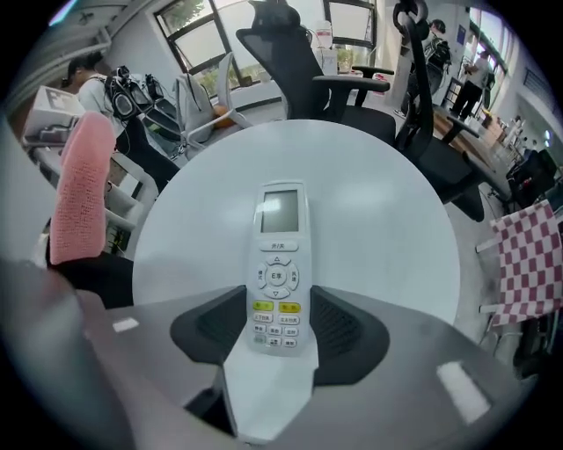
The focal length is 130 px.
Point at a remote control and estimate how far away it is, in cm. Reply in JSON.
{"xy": [278, 285], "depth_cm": 10.1}
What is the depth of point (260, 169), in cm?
18.6
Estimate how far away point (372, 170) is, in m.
0.152
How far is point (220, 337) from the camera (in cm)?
6.4
